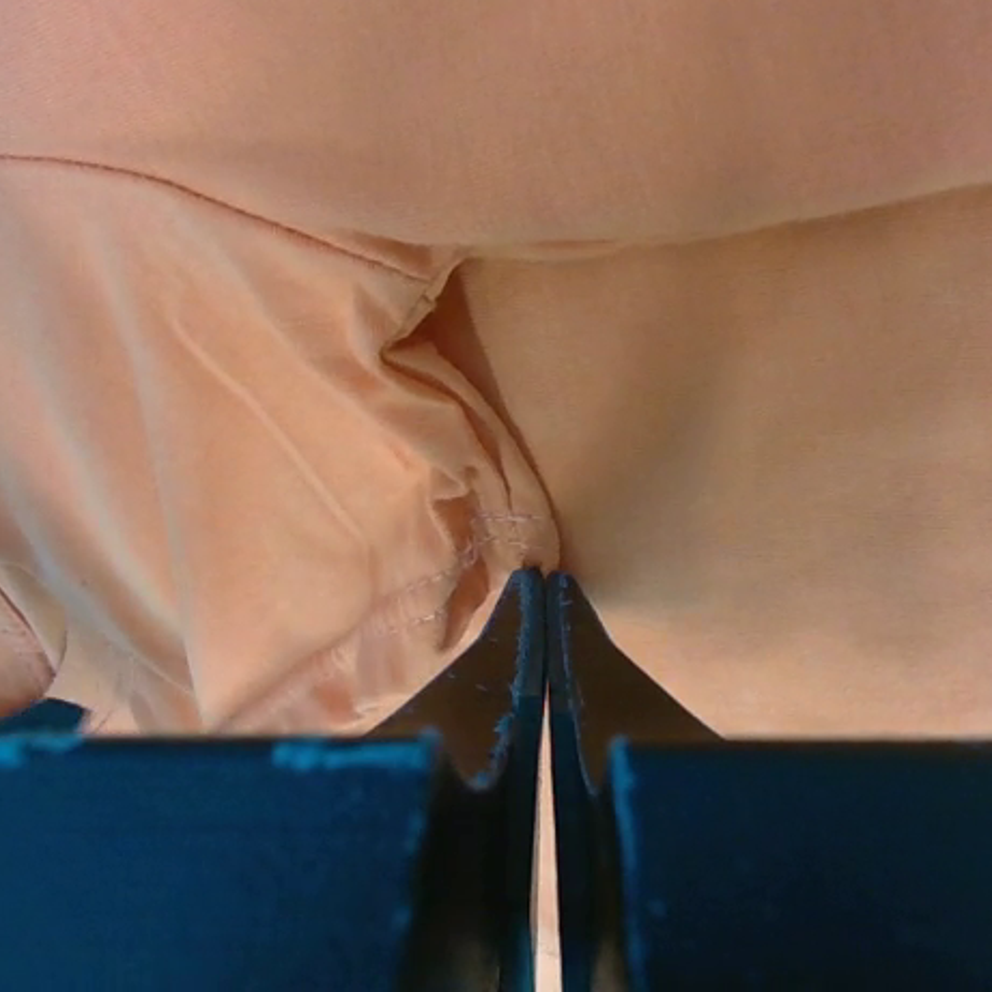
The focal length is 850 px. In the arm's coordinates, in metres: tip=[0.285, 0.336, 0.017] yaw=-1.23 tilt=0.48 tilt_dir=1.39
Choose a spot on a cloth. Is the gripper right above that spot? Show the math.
Cloth: pixel (784, 302)
Where the gripper would land: (555, 578)
Offset right in the image: about 0.031 m
Offset up in the image: about 0.059 m
Image right, in the arm's axes = (cos(yaw), sin(yaw)) = (cos(-1.23), sin(-1.23)) = (0.334, -0.942)
Image up, in the arm's axes = (-sin(yaw), cos(yaw)) = (0.942, 0.334)
Move = offset right * image right + offset up * image up = 0.031 * (0.334, -0.942) + 0.059 * (0.942, 0.334) = (0.066, -0.009) m
Goal = tip + move = (0.285, 0.336) + (0.066, -0.009) = (0.351, 0.327) m
Length of the move = sqrt(0.066^2 + (-0.009)^2) = 0.067 m
Lined up (within 0.02 m)? 0.067 >= 0.02, so no
